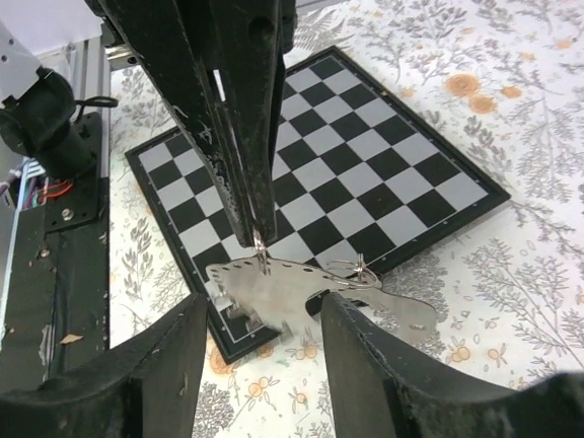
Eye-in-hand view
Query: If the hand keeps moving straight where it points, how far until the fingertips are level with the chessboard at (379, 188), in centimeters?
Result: 25.9 cm in the pointing direction.
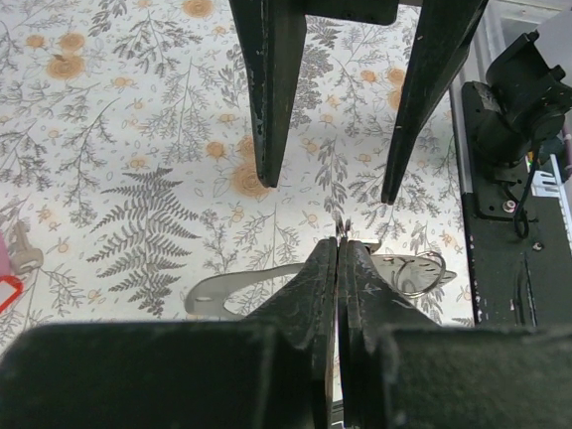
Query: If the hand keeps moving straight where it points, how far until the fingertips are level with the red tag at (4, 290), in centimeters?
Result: 9.1 cm in the pointing direction.
